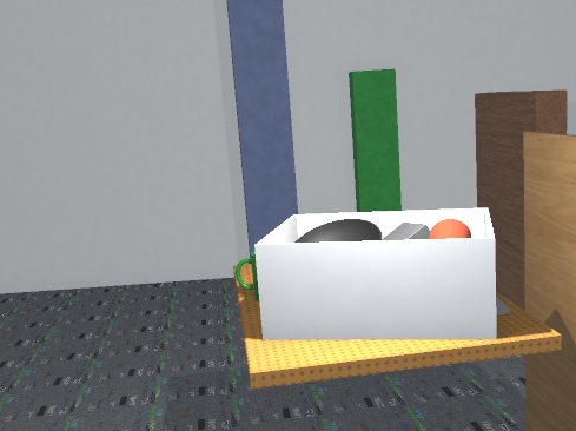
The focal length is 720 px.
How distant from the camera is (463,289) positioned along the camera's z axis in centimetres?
116.6

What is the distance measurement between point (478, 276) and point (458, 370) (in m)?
1.65

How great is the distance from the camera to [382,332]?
1.21 metres

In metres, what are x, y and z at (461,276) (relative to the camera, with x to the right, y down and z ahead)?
(0.283, 0.099, 1.163)

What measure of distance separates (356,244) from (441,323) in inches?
7.61

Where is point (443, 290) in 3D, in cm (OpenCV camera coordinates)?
(25.7, 12.4, 117.4)

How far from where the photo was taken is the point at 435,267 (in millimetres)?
1171

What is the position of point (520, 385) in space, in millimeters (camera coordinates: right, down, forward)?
(826, 606, 2504)

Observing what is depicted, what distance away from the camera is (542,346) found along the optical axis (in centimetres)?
116.6

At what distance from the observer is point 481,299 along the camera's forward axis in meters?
1.16

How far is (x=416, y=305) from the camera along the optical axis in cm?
118.9

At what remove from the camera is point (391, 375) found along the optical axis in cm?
270.2

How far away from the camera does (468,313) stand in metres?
1.17

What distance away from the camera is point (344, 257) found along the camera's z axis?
47.36 inches
